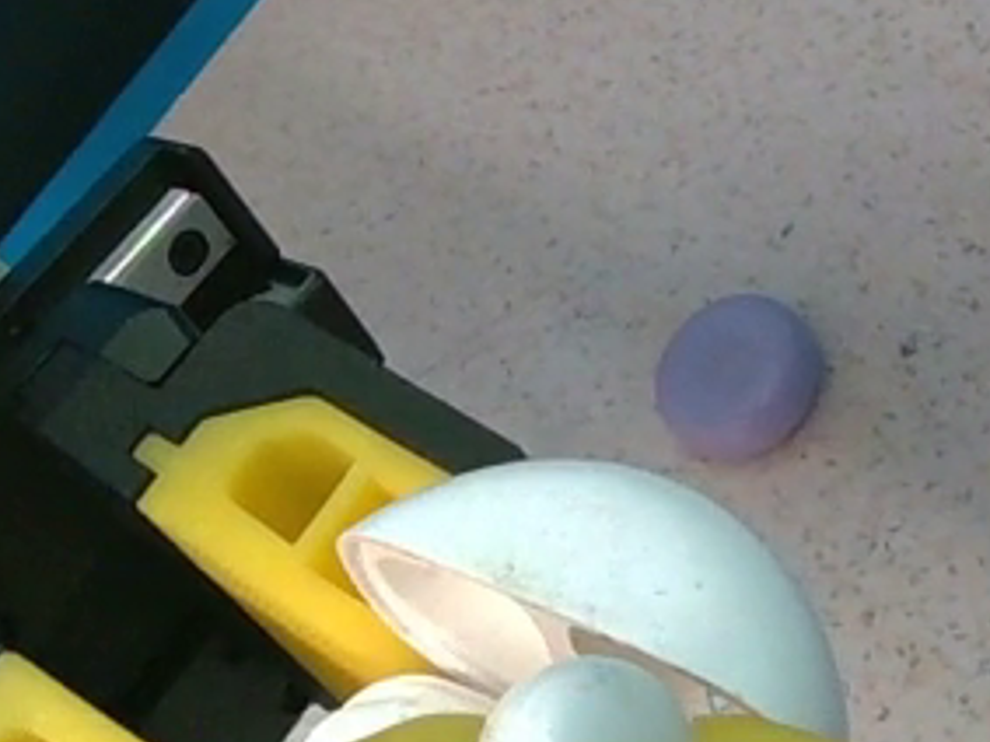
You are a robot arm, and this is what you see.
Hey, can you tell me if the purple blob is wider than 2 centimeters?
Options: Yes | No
Yes
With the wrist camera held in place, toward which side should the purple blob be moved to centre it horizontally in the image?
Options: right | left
left
